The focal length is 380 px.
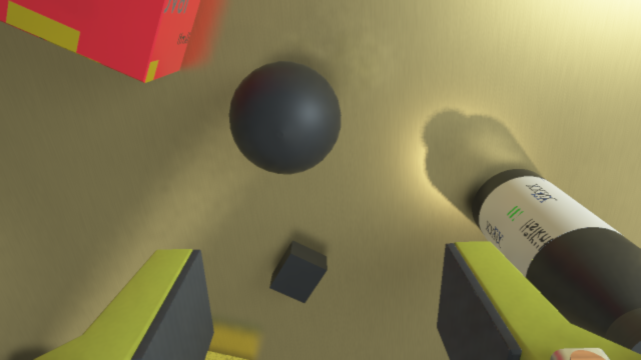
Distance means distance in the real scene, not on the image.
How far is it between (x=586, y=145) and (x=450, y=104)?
10.4 cm

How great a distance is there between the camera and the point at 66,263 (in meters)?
0.313

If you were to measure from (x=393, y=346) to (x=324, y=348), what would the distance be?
0.205 ft

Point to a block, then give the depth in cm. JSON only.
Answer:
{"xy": [298, 272], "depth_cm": 29.3}

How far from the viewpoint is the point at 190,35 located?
0.244 m

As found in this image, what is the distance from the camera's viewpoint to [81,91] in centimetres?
25.8

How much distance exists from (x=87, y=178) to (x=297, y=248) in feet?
0.539

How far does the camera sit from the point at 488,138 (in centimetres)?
26.9

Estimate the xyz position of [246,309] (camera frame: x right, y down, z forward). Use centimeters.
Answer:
(-6.3, 11.2, 33.1)

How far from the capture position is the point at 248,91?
0.204 metres

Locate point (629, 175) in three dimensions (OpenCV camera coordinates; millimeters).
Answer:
(225, -3, 280)

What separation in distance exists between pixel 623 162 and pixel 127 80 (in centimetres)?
35.1

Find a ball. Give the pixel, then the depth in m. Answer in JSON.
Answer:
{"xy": [284, 117], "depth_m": 0.198}

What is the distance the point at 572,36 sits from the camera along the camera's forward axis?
243 mm

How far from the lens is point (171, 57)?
0.227 meters

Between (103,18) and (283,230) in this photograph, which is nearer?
(103,18)

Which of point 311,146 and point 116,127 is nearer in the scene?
point 311,146

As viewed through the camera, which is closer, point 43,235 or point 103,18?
point 103,18

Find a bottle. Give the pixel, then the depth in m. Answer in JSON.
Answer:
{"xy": [565, 253], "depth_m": 0.193}

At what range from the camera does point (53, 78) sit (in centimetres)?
25.5
